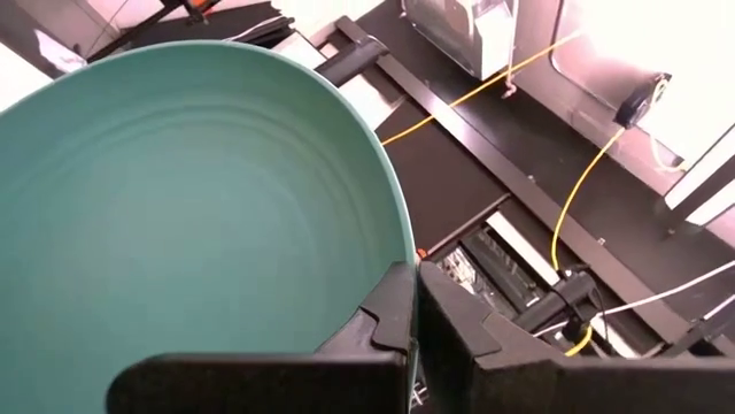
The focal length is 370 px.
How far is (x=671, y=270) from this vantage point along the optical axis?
8.828 feet

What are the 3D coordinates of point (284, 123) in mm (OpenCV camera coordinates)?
(-37, -38, 161)

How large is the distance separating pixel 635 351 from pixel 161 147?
326.6cm

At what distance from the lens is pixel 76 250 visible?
16.7 centimetres

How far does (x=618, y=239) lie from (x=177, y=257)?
334.2cm

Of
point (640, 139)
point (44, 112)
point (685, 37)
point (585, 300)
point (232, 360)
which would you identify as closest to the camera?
point (232, 360)

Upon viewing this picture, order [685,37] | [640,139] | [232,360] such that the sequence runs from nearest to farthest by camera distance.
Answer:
[232,360]
[685,37]
[640,139]

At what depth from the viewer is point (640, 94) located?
228.7 centimetres

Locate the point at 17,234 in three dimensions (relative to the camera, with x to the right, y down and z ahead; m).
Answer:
(-0.153, 0.010, 0.160)

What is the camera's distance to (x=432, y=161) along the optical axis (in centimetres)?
348.9

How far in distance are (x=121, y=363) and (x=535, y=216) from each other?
10.835 ft

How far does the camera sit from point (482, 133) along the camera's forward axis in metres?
3.467

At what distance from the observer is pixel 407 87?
12.133 feet

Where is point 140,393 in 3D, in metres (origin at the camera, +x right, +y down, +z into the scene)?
(-0.022, 0.018, 0.036)

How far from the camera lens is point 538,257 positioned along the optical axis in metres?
3.015

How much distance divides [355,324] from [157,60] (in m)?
0.158

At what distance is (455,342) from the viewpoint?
2.60 inches

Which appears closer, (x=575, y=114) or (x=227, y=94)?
(x=227, y=94)

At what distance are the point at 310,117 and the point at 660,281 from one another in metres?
3.356

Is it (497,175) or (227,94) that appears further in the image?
(497,175)

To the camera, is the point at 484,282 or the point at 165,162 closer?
the point at 165,162

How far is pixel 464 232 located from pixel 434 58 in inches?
71.76

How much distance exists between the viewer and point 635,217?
2.871m
